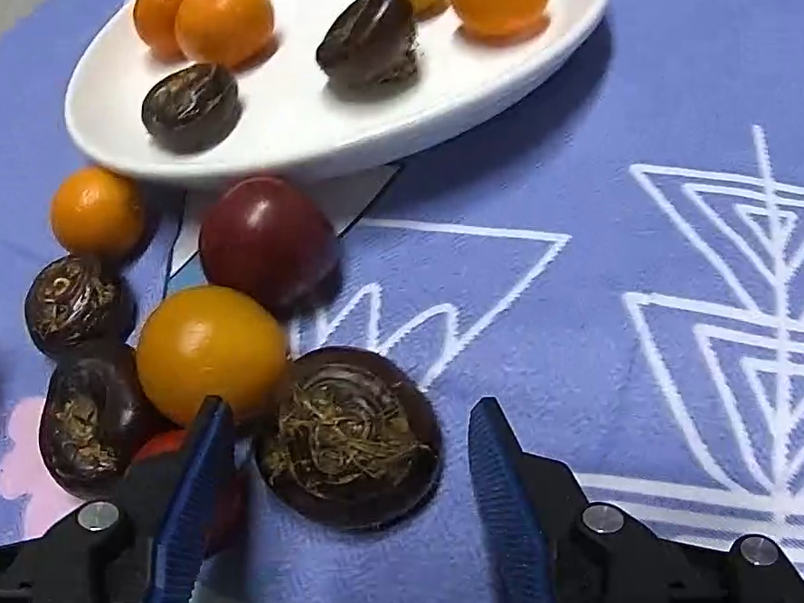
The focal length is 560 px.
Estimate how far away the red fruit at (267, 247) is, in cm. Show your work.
Real span ≈ 3.6 cm
Endpoints: (218, 198), (310, 290)
Span in pixels = √((310 - 218)² + (290 - 198)²) = 130 px
Distance = focal length × real span / span in pixels = 560 × 3.6 / 130 = 15.5 cm
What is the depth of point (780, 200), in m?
0.137
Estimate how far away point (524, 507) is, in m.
0.082
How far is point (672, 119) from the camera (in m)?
0.170
